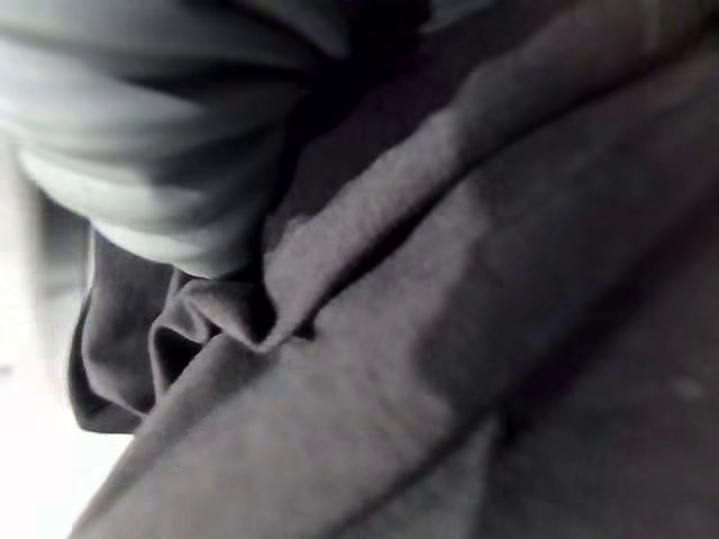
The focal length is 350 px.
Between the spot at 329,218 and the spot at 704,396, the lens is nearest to the spot at 704,396.
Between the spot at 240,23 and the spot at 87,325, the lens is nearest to the spot at 240,23.
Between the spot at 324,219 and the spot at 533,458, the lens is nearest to the spot at 533,458.
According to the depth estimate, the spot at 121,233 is 7.2 cm from the camera.
